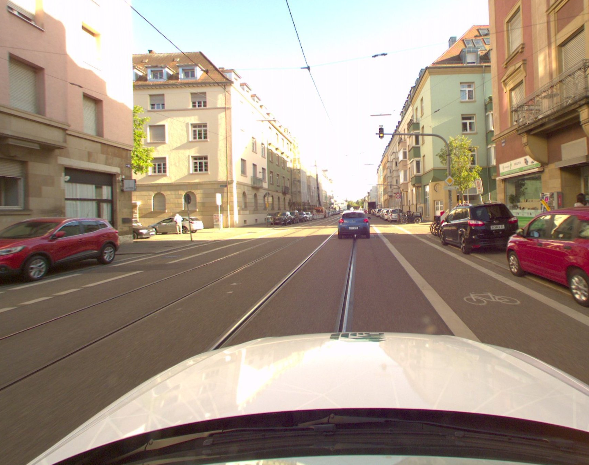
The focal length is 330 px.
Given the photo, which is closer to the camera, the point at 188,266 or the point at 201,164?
the point at 188,266

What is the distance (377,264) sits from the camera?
8892mm

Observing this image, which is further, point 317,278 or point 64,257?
point 64,257

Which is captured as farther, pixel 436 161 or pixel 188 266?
pixel 436 161

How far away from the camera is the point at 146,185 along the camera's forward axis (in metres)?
36.3

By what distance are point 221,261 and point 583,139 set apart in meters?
12.3

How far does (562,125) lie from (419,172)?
91.5ft

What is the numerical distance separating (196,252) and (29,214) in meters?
6.06

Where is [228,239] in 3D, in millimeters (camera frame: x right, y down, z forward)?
(-3795, 382, 21496)

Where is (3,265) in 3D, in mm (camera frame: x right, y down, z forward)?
(-6895, 740, 9580)

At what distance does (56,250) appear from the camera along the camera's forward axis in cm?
1081

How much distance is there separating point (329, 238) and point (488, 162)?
850 inches

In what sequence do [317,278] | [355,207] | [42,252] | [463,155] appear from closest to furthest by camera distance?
[317,278] → [42,252] → [355,207] → [463,155]

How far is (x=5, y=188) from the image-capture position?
1471cm

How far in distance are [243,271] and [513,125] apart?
13.6 m

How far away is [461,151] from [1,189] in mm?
28660

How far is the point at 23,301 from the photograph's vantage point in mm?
7614

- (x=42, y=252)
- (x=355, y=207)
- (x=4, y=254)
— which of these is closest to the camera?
(x=4, y=254)

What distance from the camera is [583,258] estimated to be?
4476 mm

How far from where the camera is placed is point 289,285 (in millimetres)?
7241

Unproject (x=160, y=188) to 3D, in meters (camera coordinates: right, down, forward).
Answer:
(-13.02, -4.52, 36.12)

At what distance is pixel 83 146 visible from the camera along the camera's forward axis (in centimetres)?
1691

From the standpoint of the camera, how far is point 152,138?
36.2m
